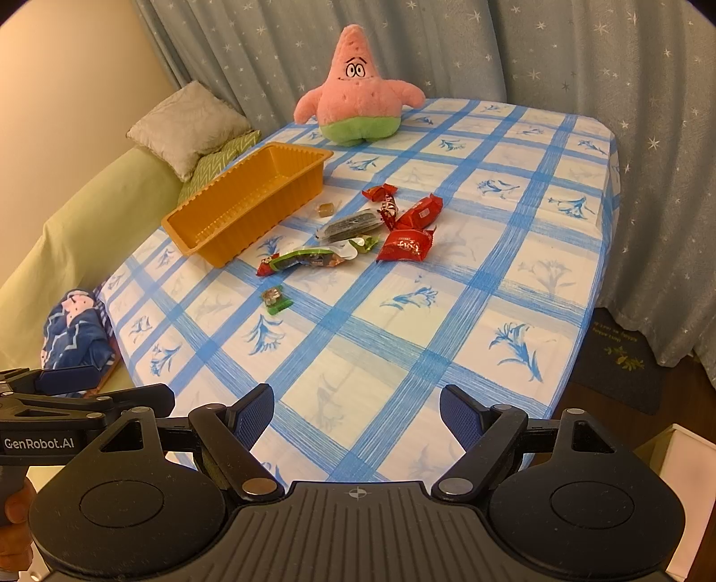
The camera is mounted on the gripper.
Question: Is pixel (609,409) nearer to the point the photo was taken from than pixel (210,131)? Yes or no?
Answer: yes

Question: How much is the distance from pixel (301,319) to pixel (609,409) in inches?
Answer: The distance is about 39.8 in.

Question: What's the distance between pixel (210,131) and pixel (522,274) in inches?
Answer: Approximately 54.6 in.

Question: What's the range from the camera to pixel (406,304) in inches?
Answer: I'd say 13.2 in.

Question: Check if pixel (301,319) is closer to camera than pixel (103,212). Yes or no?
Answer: yes

